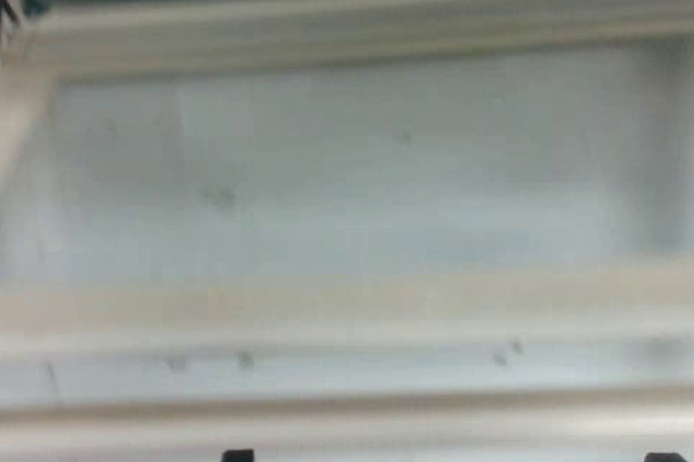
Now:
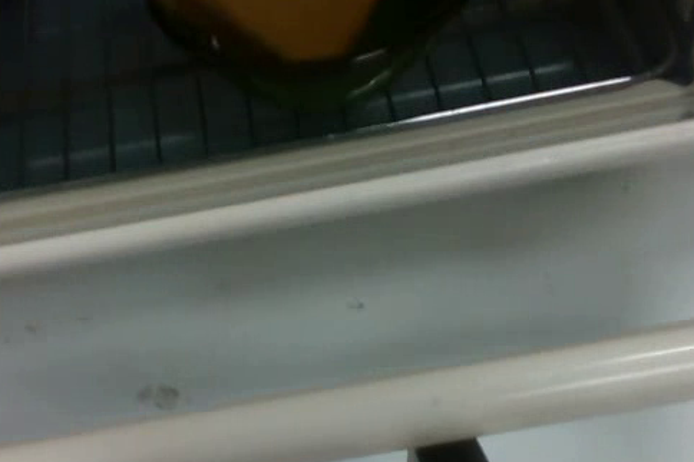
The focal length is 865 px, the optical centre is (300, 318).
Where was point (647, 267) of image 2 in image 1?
[675, 125]
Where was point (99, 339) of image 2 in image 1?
[168, 134]
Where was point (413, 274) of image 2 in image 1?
[459, 107]
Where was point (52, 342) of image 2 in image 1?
[125, 132]
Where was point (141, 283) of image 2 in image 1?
[208, 86]
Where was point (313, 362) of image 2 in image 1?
[356, 178]
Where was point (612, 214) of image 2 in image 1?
[654, 69]
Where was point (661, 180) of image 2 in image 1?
out of view
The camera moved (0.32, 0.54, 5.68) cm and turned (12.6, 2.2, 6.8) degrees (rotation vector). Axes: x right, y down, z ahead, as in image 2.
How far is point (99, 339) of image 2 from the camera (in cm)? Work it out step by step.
In image 1: (168, 134)
Lens distortion: small
Without the rotation = (168, 134) rotated by (-12.6, -2.2, -6.8) degrees = (127, 344)
Disparity in x = 127 - 99 = 28 px
Pixels from centre = 127 - 300 = -173 px
Depth = (focal length * move right - pixels from centre * move ahead) / disparity = (865 * 0.32 - (-173) * 5.68) / 28 = (276.8 - (-982.64)) / 28 = 1259.44 / 28 = 45.0 cm
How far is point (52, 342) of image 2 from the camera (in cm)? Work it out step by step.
In image 1: (125, 132)
Lens distortion: small
Without the rotation = (125, 132) rotated by (-12.6, -2.2, -6.8) degrees = (85, 347)
Disparity in x = 85 - 52 = 33 px
Pixels from centre = 85 - 300 = -215 px
Depth = (focal length * move right - pixels from centre * move ahead) / disparity = (865 * 0.32 - (-215) * 5.68) / 33 = (276.8 - (-1221.2)) / 33 = 1498 / 33 = 45.4 cm
